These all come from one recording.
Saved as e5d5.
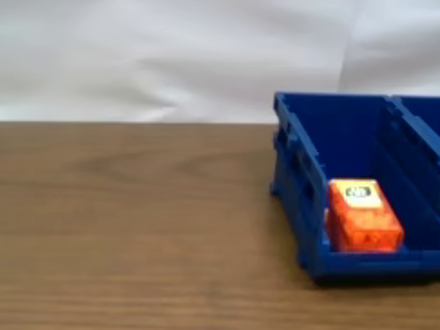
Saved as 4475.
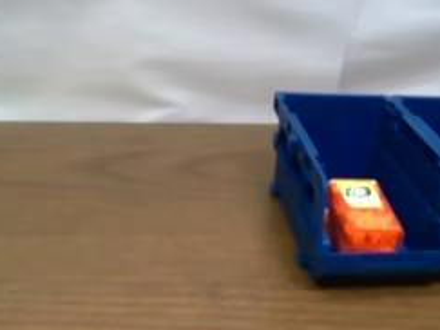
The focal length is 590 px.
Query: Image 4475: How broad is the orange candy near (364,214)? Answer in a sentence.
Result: The orange candy near (364,214) is approximately 46 mm in width.
